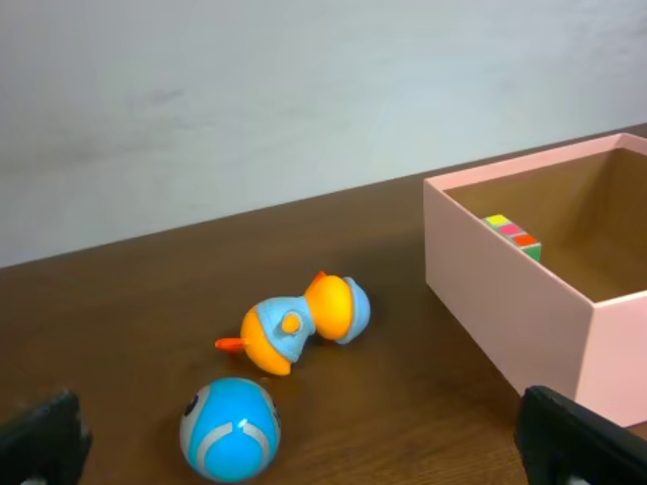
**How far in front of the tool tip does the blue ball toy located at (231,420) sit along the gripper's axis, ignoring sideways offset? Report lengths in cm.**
11.3cm

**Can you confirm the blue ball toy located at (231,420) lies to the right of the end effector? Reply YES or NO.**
NO

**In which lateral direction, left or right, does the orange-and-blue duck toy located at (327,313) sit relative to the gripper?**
Right

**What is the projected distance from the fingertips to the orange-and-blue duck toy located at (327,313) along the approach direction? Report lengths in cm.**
22.0cm

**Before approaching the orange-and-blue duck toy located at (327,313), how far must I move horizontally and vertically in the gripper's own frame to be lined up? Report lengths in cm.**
Right by 1.7cm / down by 12.2cm

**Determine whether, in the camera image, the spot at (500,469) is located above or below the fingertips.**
Below

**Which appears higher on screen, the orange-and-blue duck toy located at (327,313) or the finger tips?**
The orange-and-blue duck toy located at (327,313)

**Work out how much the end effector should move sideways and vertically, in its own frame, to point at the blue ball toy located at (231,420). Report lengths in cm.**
Left by 4.0cm / down by 12.1cm

